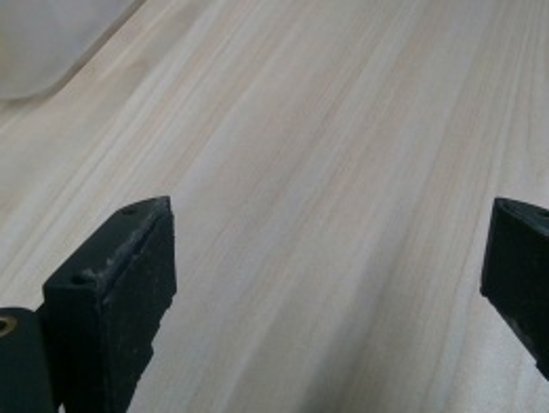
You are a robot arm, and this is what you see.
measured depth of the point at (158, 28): 21.3 cm.
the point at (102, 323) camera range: 6.7 cm.
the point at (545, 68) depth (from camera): 19.1 cm.
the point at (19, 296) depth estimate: 15.3 cm.
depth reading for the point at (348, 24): 20.9 cm.
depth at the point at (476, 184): 16.5 cm.
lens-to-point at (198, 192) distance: 16.9 cm.
